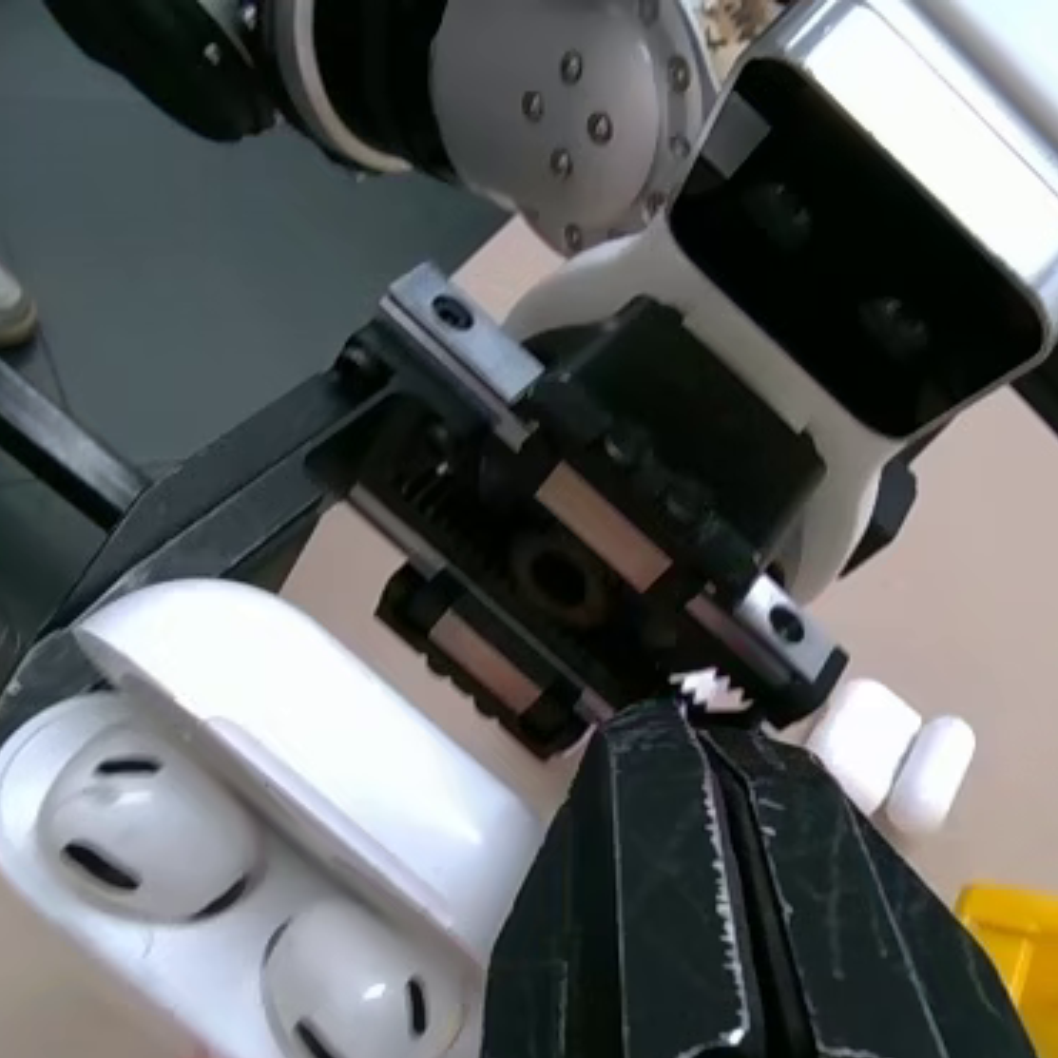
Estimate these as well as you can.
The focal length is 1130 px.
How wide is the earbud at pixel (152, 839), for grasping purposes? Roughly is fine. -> Roughly 0.02 m
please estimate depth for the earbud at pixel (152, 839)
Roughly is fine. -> Roughly 0.09 m
